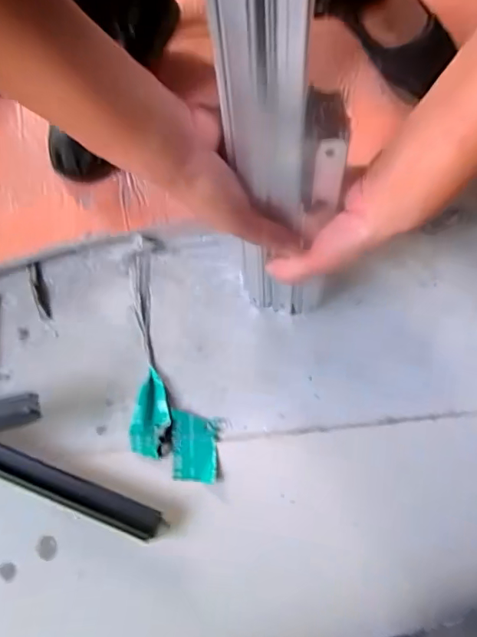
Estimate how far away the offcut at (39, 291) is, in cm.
49.6
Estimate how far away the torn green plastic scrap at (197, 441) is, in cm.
44.3
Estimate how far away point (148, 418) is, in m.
0.45
